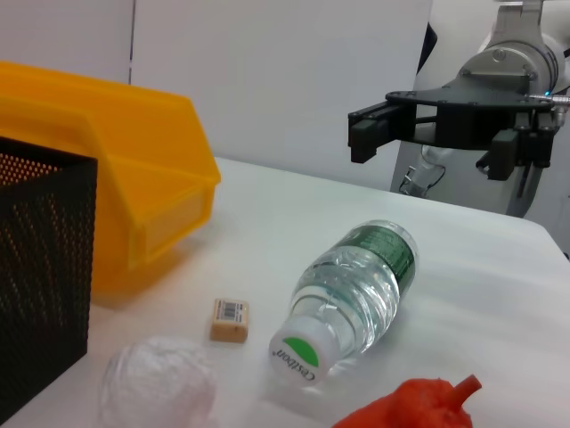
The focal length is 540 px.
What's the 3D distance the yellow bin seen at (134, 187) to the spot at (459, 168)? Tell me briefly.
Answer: approx 192.6cm
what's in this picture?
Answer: A white tabletop with a plastic water bottle lying down, a few small items, a yellow bin, a black mesh container and a robot arm with a black gripper.
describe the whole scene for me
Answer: A white table holds a clear plastic bottle with a green label lying on its side, a small tan block with a barcode sticker, a crumpled white object and a red item with a short stem at the bottom edge. A yellow plastic bin and a black mesh container sit on the left. A black gripper on a robot arm is at the upper right, in front of a pale wall.
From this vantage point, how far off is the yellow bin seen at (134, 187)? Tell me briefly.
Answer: Roughly 45.8cm from the viewpoint.
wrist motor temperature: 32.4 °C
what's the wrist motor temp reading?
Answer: The wrist motor temperature reads 32.4 °C.
